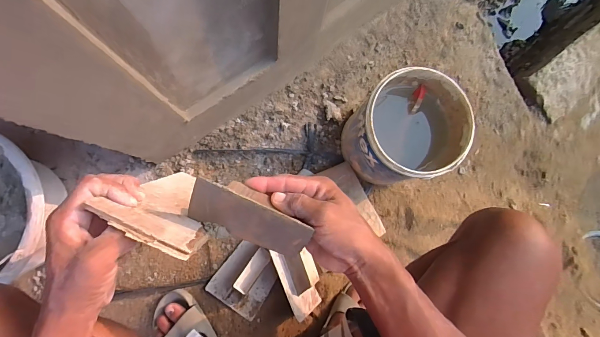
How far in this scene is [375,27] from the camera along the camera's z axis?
69.7cm

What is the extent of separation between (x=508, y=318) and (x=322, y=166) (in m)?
0.406

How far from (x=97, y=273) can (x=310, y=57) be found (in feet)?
1.656

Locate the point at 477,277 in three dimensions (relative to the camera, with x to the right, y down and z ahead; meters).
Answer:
(0.199, 0.123, 0.364)

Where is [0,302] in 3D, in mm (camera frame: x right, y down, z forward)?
(-293, 131, 317)

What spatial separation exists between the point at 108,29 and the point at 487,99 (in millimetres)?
792

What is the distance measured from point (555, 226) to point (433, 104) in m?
0.548

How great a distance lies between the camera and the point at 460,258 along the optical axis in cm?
38.4

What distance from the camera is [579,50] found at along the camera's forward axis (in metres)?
0.831

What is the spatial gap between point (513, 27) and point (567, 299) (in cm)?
97.8

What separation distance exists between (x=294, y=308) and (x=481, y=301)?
0.310 metres

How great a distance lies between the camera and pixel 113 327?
15.56 inches

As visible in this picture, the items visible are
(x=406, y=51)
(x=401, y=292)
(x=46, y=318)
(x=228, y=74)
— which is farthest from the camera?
(x=406, y=51)

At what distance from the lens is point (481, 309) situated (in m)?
0.360

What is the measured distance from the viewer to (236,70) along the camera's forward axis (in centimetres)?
49.3

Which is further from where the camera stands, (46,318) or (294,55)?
(294,55)

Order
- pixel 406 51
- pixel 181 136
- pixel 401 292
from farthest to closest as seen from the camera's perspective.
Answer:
pixel 406 51
pixel 181 136
pixel 401 292

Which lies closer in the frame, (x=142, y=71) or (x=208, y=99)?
(x=142, y=71)

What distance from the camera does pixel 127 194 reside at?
293mm

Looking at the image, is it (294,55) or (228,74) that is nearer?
(228,74)

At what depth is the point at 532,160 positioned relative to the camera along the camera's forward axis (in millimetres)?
834

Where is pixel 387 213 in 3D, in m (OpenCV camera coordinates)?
(0.184, 0.095, 0.685)

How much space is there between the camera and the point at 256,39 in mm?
447
